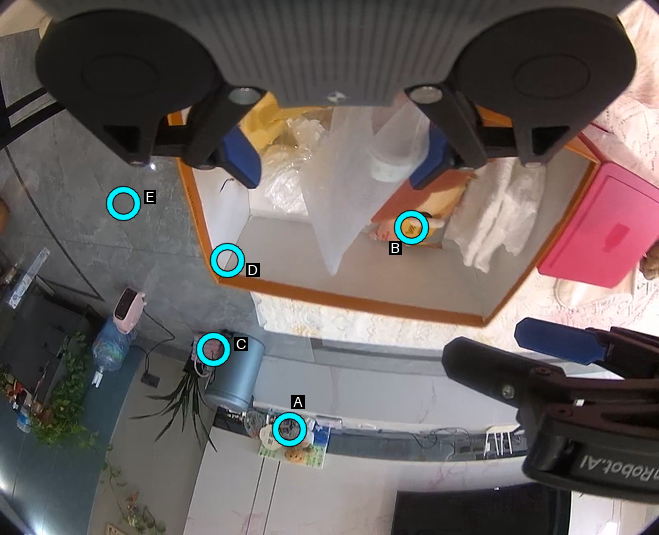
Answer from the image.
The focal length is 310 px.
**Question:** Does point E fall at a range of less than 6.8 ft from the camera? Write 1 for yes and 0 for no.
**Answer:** 1

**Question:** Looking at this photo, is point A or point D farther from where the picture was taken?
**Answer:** point A

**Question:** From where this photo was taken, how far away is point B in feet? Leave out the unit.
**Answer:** 1.0

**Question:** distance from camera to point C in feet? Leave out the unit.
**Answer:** 5.3

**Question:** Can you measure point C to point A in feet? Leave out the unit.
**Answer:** 2.1

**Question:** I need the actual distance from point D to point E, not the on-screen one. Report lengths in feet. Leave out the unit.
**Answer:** 3.3

